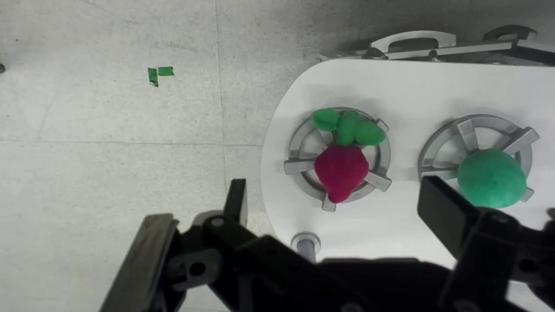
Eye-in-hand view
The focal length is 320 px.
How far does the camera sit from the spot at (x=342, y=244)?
The camera is 46.6 cm from the spot at (x=342, y=244).
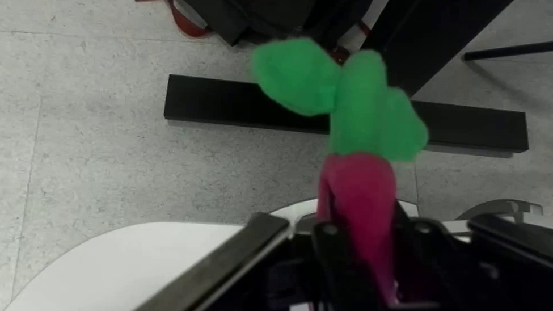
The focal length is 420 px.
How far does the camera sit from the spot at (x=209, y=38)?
The camera is 75.7 cm from the spot at (x=209, y=38).
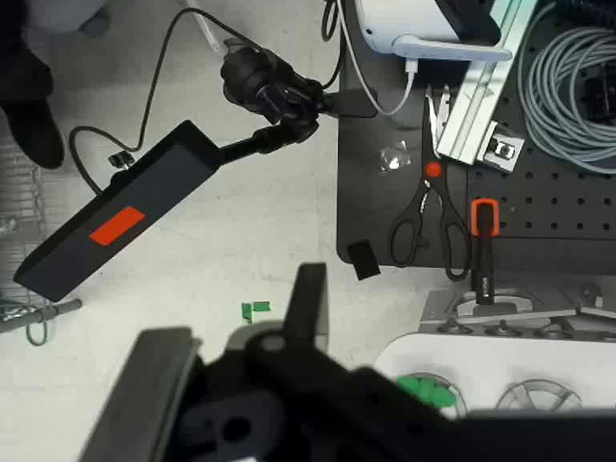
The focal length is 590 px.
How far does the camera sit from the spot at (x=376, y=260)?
The camera is 63.1 cm from the spot at (x=376, y=260).
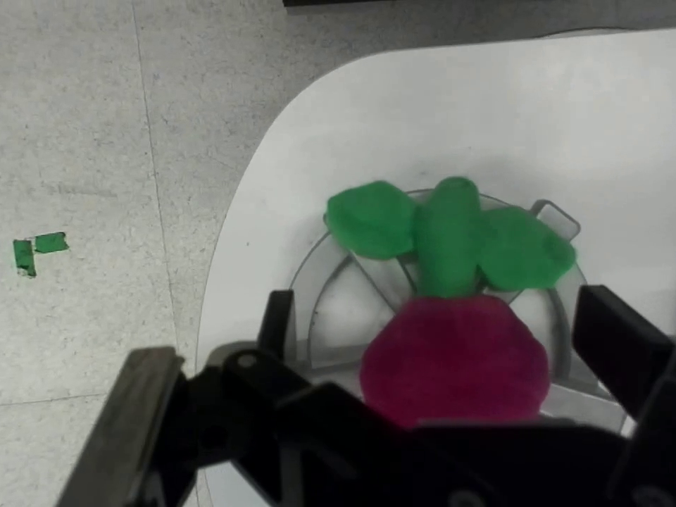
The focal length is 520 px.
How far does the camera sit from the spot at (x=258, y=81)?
The camera is 68.7 cm from the spot at (x=258, y=81).
